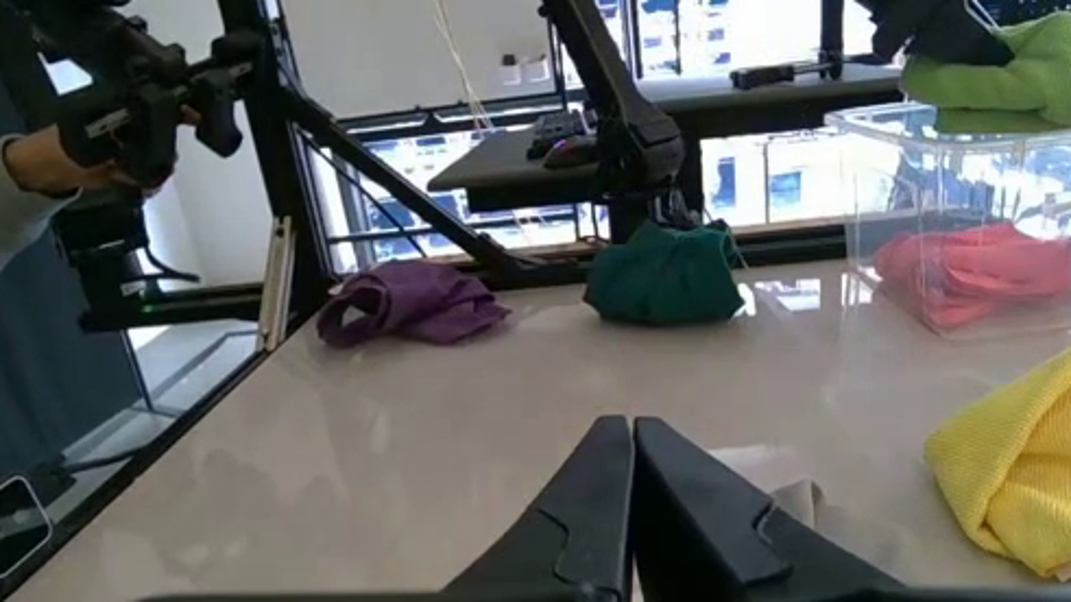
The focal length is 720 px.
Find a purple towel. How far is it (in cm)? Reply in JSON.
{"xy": [417, 299], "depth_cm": 64.4}
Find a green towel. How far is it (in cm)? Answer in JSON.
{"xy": [1039, 94], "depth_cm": 49.7}
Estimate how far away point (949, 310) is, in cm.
54.1
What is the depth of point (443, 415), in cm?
50.6
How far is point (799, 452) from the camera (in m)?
0.417
